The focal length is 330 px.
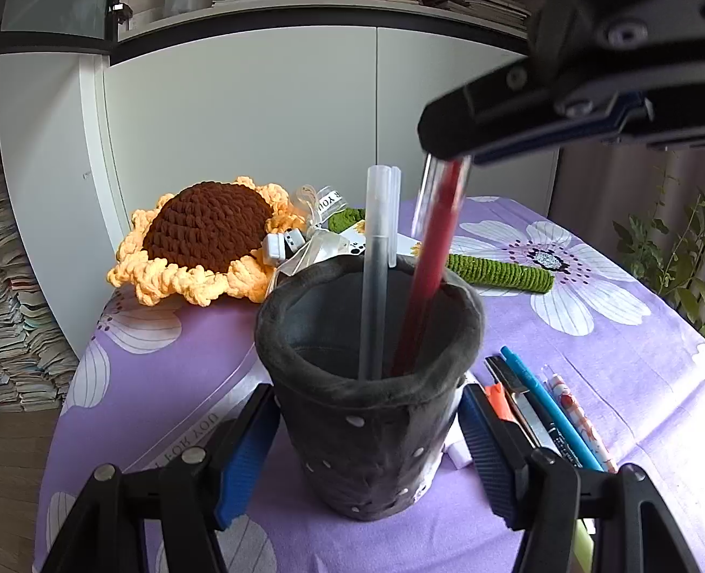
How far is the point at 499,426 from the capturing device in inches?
3.29

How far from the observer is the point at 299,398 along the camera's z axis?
0.080 meters

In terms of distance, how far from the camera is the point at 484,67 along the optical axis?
0.571 metres

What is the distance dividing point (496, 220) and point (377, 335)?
375mm

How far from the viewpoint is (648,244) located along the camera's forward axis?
1.371 feet

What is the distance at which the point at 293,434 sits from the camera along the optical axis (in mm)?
100

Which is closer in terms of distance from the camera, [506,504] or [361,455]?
[506,504]

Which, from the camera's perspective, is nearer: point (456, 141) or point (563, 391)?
point (456, 141)

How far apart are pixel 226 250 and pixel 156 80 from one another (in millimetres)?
450

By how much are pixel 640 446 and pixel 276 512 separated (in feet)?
0.706

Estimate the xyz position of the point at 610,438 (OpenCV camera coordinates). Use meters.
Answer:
(0.155, 0.090, 0.139)

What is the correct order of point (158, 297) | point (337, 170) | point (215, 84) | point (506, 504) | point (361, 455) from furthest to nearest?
point (337, 170) > point (215, 84) > point (158, 297) > point (361, 455) > point (506, 504)

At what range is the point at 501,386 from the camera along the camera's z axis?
16.6 cm

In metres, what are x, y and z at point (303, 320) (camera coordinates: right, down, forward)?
(-0.017, 0.012, 0.114)

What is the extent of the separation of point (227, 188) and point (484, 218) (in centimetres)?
32.9

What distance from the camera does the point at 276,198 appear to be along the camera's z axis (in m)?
0.340

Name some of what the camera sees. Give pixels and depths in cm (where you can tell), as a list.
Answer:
- dark grey felt pen cup (371, 428): 7.8 cm
- purple tablecloth (642, 363): 18.5 cm
- translucent red gel pen (434, 266): 10.2 cm
- frosted clear pen (375, 277)

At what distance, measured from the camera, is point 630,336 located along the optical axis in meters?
0.214
